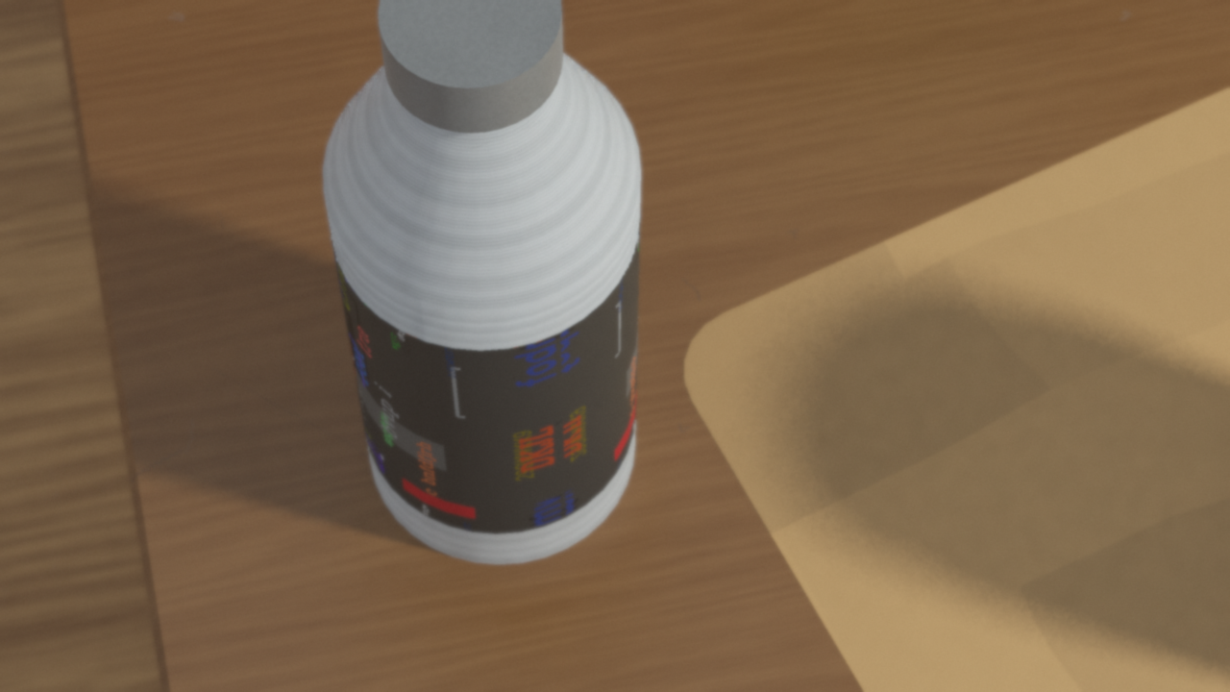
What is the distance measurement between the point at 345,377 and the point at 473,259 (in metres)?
0.128

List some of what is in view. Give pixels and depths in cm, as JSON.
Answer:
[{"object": "bottle", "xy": [489, 278], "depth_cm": 45.6}]

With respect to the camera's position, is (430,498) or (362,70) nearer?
(430,498)

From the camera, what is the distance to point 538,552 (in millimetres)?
551

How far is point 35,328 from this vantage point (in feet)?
4.497

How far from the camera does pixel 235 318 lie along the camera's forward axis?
58.2 cm

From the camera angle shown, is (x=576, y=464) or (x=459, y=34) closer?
(x=459, y=34)

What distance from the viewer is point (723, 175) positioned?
601mm

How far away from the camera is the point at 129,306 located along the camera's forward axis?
584mm

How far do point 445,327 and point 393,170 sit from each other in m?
0.032

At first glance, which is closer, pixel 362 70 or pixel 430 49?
pixel 430 49

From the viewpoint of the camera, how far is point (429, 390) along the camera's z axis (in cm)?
49.1

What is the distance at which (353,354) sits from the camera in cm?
51.3

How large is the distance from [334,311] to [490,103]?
0.532ft

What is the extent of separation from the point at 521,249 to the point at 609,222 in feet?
0.061

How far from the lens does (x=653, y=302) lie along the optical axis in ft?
1.918

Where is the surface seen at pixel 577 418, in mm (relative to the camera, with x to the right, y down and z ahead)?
(-7, 14, 508)

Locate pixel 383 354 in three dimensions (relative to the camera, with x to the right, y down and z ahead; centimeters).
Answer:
(-4.3, 0.2, 48.9)
